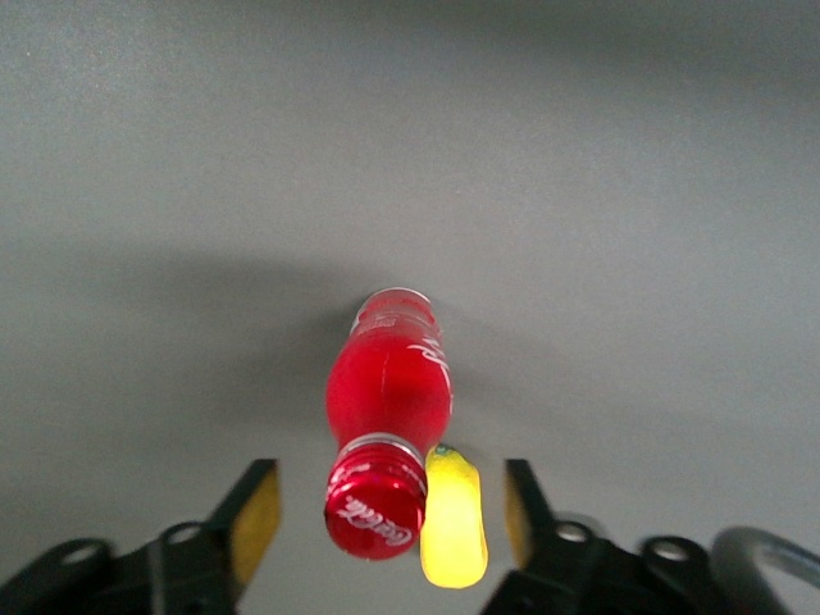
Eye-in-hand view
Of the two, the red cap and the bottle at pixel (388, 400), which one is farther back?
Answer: The bottle is the more distant one.
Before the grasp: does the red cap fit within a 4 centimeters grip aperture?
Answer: yes
